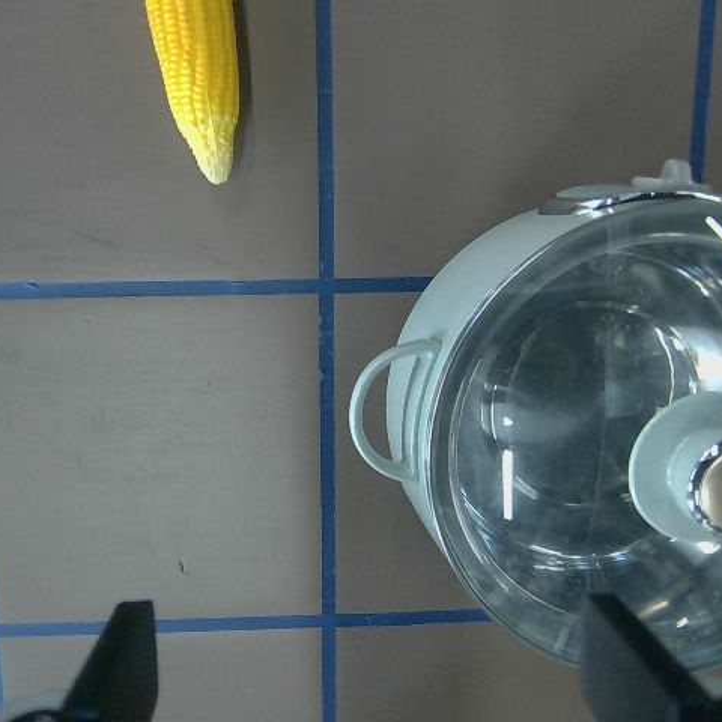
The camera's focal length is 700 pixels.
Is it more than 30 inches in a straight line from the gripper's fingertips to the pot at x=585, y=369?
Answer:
nope
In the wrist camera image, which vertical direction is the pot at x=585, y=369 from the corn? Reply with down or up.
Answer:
down
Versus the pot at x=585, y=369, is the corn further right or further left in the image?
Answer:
left
